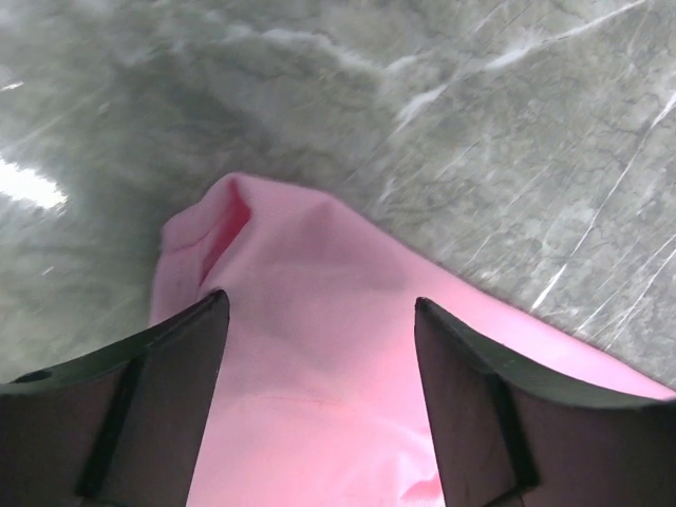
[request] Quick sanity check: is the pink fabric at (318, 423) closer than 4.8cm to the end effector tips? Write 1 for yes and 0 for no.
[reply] 0
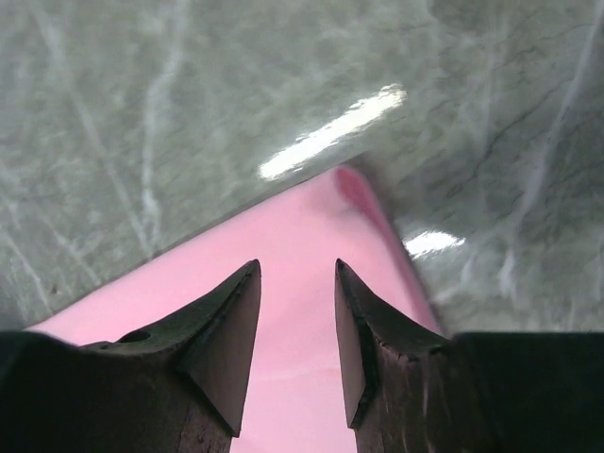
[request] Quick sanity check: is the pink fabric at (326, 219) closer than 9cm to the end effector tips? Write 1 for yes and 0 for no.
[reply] 1
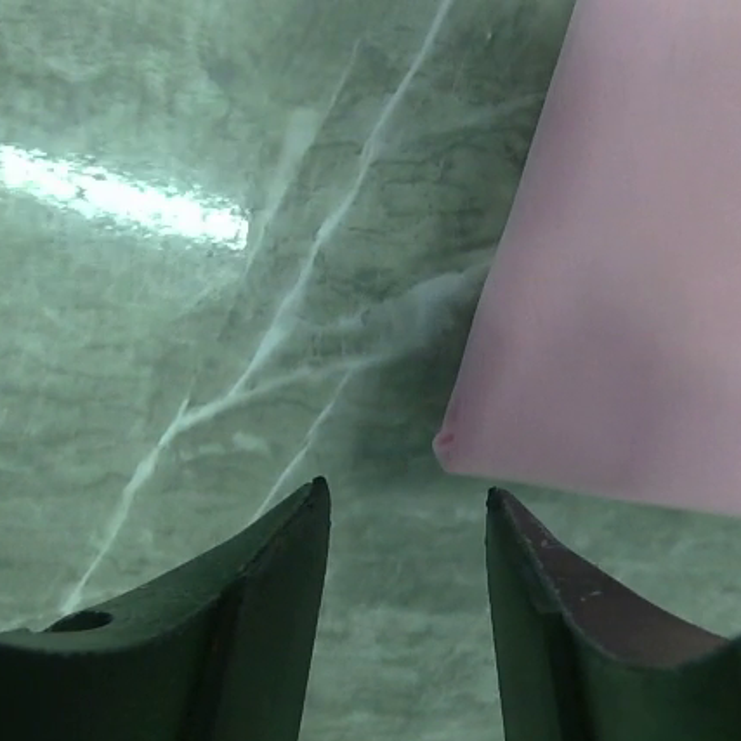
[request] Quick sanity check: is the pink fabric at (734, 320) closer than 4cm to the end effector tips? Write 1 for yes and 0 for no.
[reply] 0
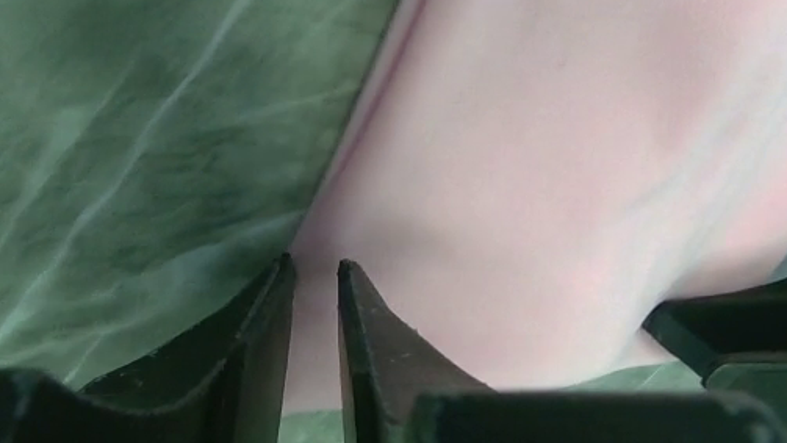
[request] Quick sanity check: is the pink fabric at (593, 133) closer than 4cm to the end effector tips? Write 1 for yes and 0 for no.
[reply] 0
